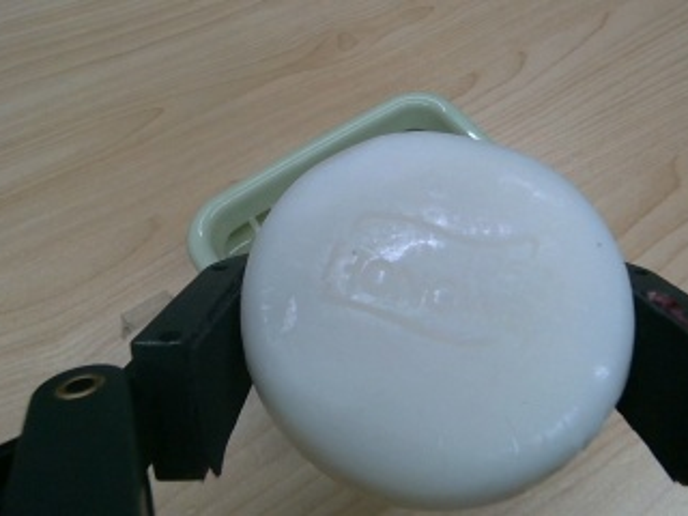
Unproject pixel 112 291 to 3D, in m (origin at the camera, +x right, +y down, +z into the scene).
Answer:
(-0.094, 0.014, 0.196)

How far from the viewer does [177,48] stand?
0.851 ft

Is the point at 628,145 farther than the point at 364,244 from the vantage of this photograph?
Yes

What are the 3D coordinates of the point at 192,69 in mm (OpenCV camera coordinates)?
(-80, -100, 251)

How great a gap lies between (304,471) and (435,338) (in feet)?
0.384

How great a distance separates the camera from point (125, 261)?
0.202 metres

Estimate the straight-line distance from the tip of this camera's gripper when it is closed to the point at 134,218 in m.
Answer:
0.151

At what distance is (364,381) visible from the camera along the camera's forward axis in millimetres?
67

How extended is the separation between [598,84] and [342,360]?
24.3 cm

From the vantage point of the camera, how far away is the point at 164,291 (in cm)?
19.5

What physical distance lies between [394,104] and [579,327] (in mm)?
148

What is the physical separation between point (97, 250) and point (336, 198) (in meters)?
0.164

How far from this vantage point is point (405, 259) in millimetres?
72

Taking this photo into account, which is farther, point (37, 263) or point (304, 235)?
point (37, 263)

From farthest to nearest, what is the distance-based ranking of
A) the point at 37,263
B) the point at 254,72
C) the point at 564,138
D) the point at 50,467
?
the point at 254,72 > the point at 564,138 > the point at 37,263 > the point at 50,467

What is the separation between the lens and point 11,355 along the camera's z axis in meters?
0.186

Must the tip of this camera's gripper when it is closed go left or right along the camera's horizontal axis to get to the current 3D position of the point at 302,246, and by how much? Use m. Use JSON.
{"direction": "left", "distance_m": 0.025}

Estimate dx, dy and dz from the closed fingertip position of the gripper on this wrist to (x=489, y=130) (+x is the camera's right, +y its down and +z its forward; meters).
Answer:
(0.054, -0.070, 0.116)

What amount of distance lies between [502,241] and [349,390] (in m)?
0.032

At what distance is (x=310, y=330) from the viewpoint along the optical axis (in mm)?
70

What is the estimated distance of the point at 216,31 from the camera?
0.868 feet

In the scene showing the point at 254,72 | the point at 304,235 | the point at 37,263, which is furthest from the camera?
the point at 254,72

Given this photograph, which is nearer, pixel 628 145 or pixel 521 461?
pixel 521 461

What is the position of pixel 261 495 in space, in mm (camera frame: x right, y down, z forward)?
(-28, 81, 160)

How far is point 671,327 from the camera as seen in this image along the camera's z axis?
0.069m

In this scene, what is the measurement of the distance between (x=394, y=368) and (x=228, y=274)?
3.7 centimetres

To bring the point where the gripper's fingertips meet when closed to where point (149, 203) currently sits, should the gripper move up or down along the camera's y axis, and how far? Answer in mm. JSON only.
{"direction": "up", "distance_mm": 31}
